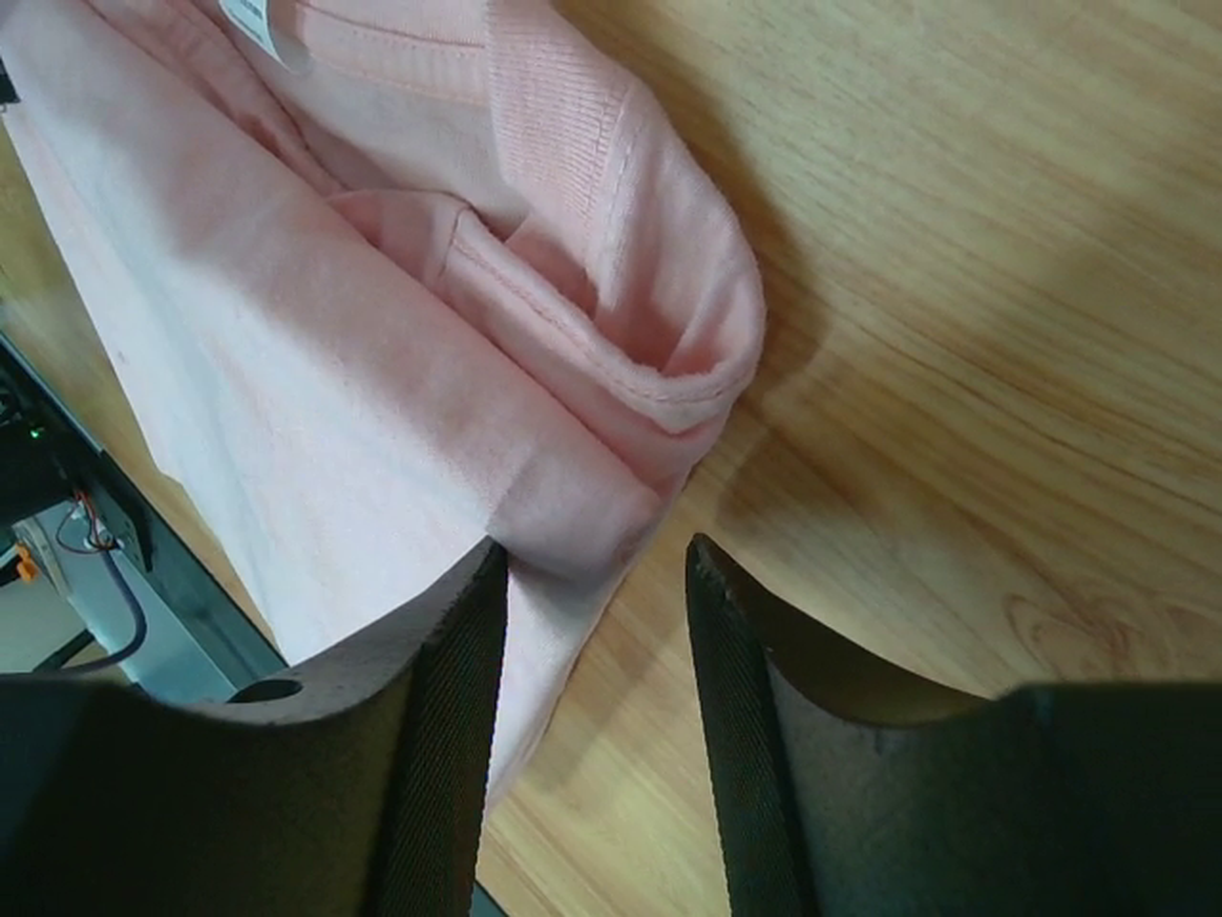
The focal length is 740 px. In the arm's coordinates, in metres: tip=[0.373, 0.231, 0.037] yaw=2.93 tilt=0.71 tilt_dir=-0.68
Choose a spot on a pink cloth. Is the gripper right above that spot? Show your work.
Pink cloth: pixel (422, 287)
Where the gripper would land: (597, 556)
Gap right in the image ≈ -0.045 m
Gap up in the image ≈ 0.046 m
Image right, in the arm's axes = (cos(yaw), sin(yaw)) = (cos(2.93), sin(2.93)) = (-0.978, 0.210)
Image up, in the arm's axes = (-sin(yaw), cos(yaw)) = (-0.210, -0.978)
Move = gap right * image right + gap up * image up = -0.045 * (-0.978, 0.210) + 0.046 * (-0.210, -0.978) = (0.034, -0.054) m
New position = tip + move = (0.373, 0.231) + (0.034, -0.054) = (0.407, 0.177) m
Distance to move = sqrt(0.034^2 + (-0.054)^2) = 0.064 m
Lined up (within 0.02 m)? 0.064 >= 0.02, so no
